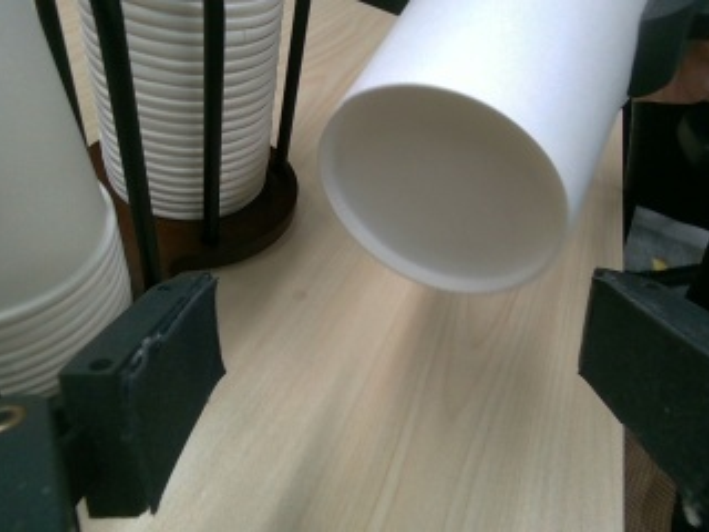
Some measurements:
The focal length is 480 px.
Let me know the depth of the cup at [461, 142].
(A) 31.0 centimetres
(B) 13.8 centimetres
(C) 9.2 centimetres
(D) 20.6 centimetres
C

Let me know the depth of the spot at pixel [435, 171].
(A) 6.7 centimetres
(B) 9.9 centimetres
B

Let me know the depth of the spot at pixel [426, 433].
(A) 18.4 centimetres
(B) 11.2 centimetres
A

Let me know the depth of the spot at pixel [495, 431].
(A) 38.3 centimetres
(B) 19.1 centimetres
B

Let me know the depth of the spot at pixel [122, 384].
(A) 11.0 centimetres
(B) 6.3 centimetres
B

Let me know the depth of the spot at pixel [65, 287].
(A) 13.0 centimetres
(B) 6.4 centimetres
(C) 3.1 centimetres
A

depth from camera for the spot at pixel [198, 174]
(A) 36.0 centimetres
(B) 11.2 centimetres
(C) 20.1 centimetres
C

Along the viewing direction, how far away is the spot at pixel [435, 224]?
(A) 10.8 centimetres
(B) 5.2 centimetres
A

